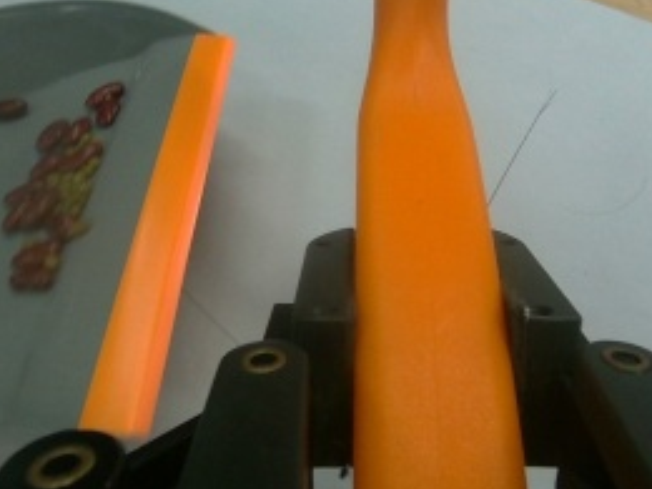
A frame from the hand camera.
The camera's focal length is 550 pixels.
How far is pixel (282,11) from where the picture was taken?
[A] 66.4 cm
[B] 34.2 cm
B

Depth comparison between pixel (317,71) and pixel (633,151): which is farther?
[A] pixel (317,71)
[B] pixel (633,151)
A

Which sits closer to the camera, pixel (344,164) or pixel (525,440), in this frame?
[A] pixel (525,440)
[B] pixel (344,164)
A

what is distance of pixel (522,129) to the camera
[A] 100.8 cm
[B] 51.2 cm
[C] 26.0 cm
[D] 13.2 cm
C

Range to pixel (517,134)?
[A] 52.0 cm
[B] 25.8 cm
B

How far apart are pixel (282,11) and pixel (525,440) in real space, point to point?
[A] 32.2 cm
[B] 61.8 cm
A

